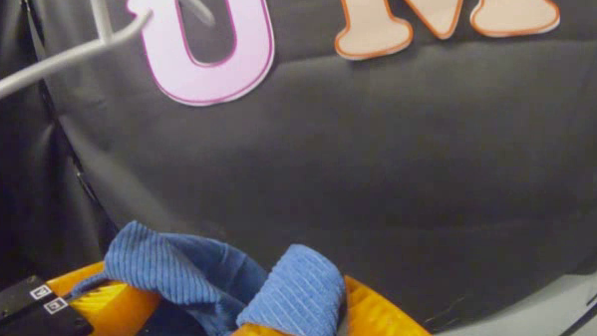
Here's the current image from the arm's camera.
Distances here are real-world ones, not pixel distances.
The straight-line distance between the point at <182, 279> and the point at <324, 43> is 41.5 cm.
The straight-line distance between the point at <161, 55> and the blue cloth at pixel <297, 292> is 54.5 cm.
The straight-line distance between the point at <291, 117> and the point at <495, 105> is 32.0 cm.
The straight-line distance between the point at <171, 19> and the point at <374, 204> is 52.0 cm.
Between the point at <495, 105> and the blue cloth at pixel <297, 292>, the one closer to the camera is the blue cloth at pixel <297, 292>.
